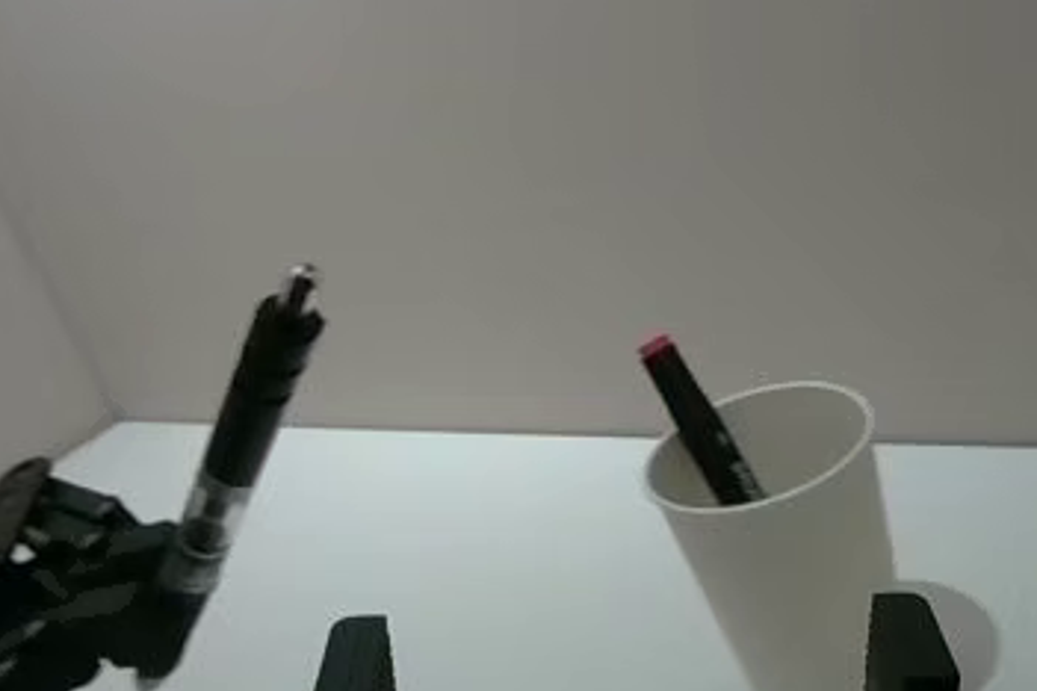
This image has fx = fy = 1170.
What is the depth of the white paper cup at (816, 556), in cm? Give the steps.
Real size ≈ 7.2 cm
Endpoints: (694, 574), (890, 546)
Size in pixels = √((890 - 694)² + (574 - 546)²) = 198 px
Distance = focal length × real size / size in pixels = 1170 × 7.2 / 198 = 42.5 cm
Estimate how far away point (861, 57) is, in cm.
52.8
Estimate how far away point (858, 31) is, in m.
0.523
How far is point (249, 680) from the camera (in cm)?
63.5
